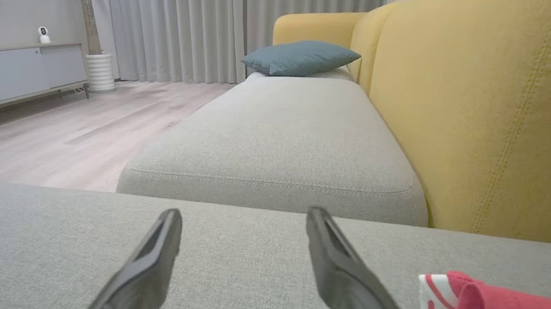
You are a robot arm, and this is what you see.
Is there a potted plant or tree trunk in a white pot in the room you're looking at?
Yes, there is a trunk in a white pot near the curtains.

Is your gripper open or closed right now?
Open

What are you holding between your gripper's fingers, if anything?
Nothing

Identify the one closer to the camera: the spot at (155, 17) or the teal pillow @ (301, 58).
Should be the teal pillow @ (301, 58).

